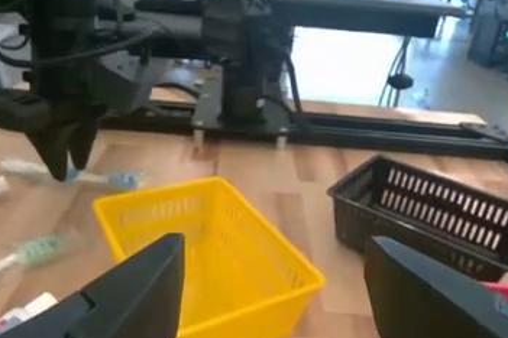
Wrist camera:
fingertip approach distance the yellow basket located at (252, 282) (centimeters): 21.8
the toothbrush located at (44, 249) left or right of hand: left
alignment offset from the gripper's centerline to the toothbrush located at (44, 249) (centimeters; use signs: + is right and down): [-17.0, 13.7]
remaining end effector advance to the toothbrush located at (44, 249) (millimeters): 238
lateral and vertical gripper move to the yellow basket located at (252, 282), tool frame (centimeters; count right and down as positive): [-0.2, 15.4]
